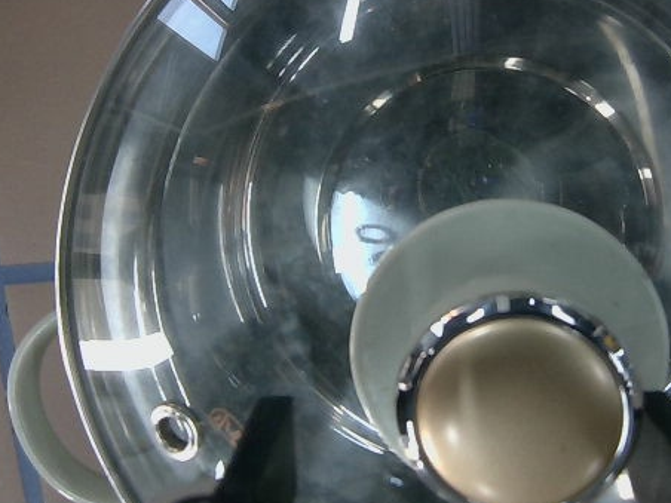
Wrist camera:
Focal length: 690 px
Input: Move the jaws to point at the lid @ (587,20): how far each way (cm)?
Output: 5 to the right, then 10 up
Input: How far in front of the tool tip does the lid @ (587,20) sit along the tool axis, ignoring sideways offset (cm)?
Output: 9
